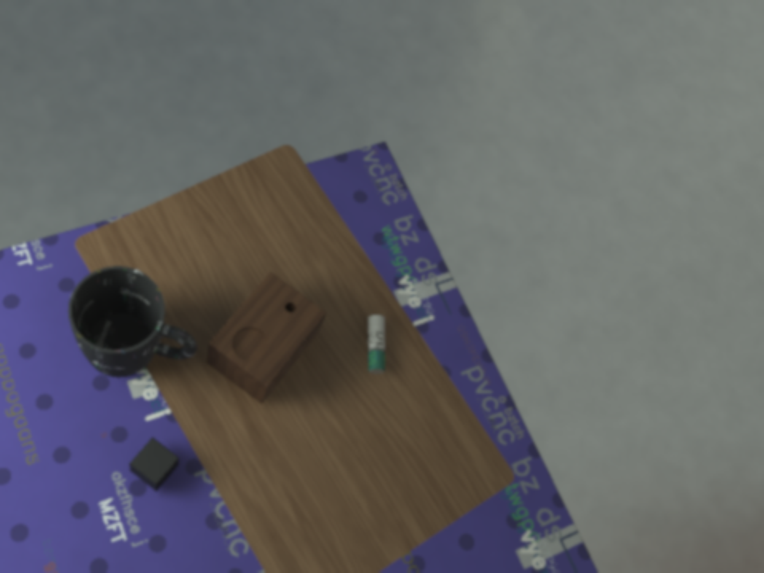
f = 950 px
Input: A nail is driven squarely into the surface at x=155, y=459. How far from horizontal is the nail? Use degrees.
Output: 90 deg
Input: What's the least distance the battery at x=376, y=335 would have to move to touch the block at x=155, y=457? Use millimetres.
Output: 177mm
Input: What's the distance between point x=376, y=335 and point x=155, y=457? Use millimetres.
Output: 215mm
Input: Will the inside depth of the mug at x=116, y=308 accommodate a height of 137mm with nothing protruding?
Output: No
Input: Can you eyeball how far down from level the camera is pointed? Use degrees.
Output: 63 deg
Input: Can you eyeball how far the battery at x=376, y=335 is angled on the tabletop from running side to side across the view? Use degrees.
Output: 89 deg
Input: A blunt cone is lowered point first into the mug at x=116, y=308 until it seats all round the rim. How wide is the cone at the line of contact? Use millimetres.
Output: 67mm
